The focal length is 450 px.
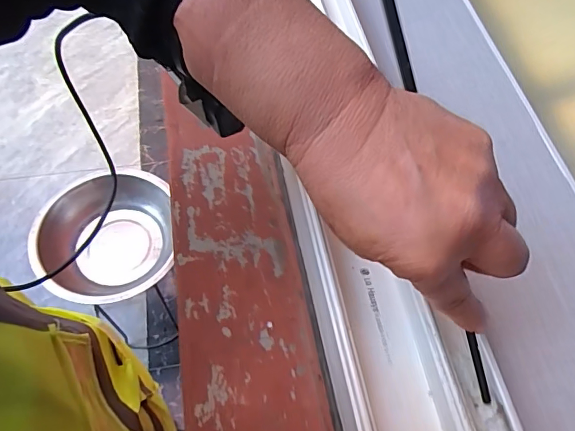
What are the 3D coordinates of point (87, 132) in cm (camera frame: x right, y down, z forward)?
(-77.2, -31.9, 174.7)

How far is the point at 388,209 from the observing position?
18.5cm

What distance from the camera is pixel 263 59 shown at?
7.27 inches

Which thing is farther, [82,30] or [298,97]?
[82,30]

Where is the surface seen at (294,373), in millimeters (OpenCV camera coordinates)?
(4, 106, 303)

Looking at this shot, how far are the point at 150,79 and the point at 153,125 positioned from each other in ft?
0.892

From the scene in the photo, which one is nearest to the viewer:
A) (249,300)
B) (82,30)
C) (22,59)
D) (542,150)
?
(249,300)

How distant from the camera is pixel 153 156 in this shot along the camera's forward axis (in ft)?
5.964

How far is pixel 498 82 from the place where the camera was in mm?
403

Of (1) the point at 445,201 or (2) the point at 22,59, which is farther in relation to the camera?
(2) the point at 22,59

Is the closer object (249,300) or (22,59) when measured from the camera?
(249,300)

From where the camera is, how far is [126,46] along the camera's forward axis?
209.4cm

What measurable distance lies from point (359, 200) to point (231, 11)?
0.304ft

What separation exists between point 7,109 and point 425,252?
208.9 centimetres

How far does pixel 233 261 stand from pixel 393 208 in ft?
0.599

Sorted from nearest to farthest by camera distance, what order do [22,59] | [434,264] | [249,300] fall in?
1. [434,264]
2. [249,300]
3. [22,59]

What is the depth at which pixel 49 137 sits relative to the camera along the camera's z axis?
5.735 ft

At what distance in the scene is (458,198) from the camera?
0.179 metres

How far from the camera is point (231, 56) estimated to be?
186 mm

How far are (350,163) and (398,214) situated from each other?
0.094ft

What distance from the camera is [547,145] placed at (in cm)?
37.0

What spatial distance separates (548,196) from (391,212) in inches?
9.32

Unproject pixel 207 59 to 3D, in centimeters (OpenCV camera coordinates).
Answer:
(-3.4, -6.6, 19.1)
